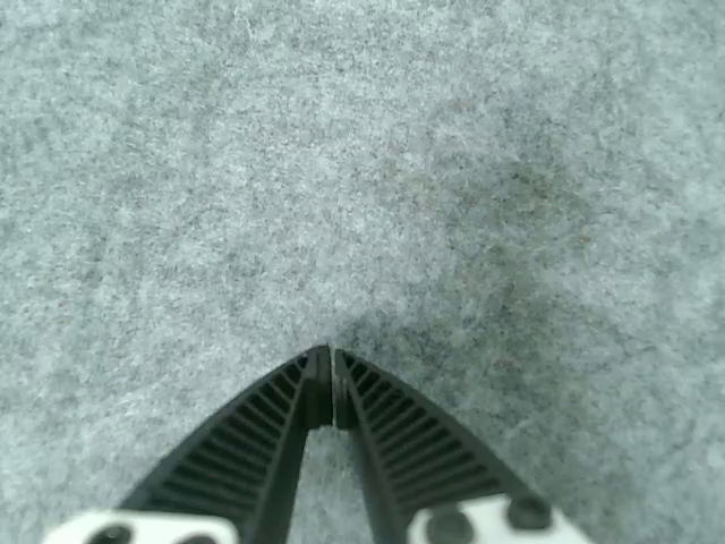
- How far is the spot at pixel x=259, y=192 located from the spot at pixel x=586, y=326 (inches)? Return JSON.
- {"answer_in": 4.1}
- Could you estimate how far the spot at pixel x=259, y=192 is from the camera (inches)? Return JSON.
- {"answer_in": 5.9}
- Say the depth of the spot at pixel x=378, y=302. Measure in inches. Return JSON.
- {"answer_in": 5.9}
